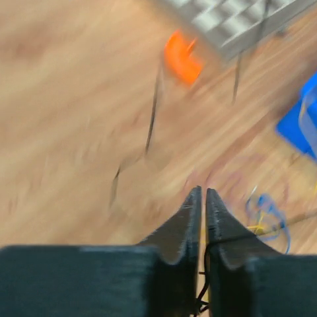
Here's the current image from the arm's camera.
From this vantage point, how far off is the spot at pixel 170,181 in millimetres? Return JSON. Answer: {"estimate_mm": 341}
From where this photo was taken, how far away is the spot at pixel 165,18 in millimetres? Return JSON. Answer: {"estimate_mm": 440}
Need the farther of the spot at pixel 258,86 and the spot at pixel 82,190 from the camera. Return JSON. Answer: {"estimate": "spot at pixel 258,86"}
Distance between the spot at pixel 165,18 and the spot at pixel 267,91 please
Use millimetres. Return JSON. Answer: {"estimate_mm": 191}
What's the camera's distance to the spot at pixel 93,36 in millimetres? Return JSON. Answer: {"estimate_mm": 425}
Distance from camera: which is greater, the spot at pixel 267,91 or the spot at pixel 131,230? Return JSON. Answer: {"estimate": "spot at pixel 267,91"}
